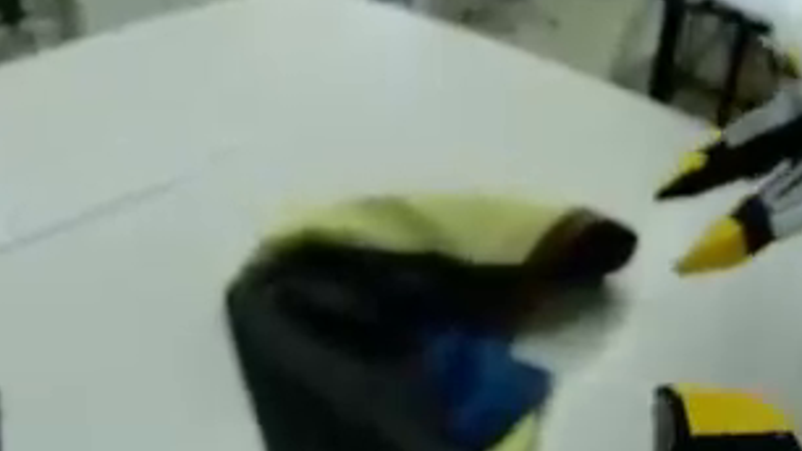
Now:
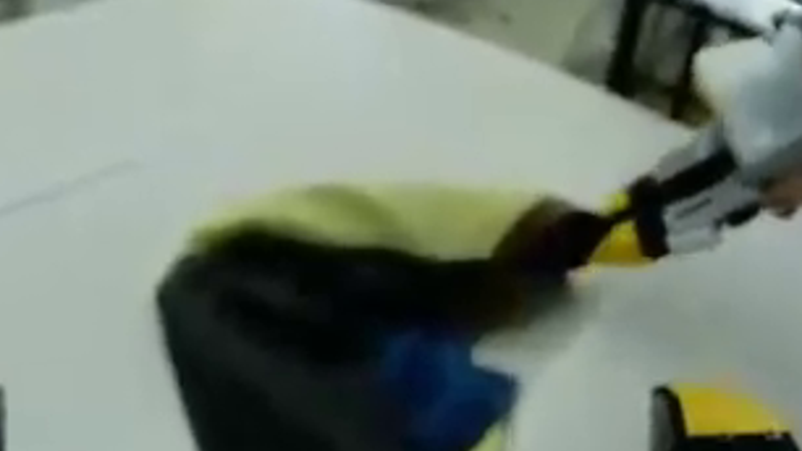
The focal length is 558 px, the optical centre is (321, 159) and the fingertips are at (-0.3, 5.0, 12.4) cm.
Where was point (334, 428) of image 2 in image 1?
[381, 417]
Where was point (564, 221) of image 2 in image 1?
[590, 231]
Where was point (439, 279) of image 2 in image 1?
[476, 282]
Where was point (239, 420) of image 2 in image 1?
[300, 412]
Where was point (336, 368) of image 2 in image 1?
[384, 363]
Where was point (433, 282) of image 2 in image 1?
[471, 285]
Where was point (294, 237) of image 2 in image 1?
[352, 244]
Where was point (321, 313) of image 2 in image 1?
[369, 314]
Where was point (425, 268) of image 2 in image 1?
[465, 273]
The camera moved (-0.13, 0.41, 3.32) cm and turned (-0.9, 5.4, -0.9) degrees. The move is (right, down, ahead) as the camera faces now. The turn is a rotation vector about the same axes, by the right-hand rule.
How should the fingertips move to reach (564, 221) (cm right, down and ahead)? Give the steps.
In image 1: (590, 231)
Lens distortion: too large to triangulate
Depth by eye ≈ 31.6 cm
Right of the camera ≈ 14.8 cm
Down from the camera ≈ 3.8 cm
From the fingertips = (right, down, depth) - fingertips = (14.8, 3.8, 31.6) - (-0.3, 5.0, 12.4) = (15.1, -1.2, 19.2) cm
Between the fingers? no
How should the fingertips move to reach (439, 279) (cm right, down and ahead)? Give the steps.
In image 1: (476, 282)
Lens distortion: too large to triangulate
Depth by eye ≈ 31.3 cm
Right of the camera ≈ 6.8 cm
Down from the camera ≈ 7.0 cm
From the fingertips = (right, down, depth) - fingertips = (6.8, 7.0, 31.3) - (-0.3, 5.0, 12.4) = (7.1, 2.0, 18.9) cm
Between the fingers? no
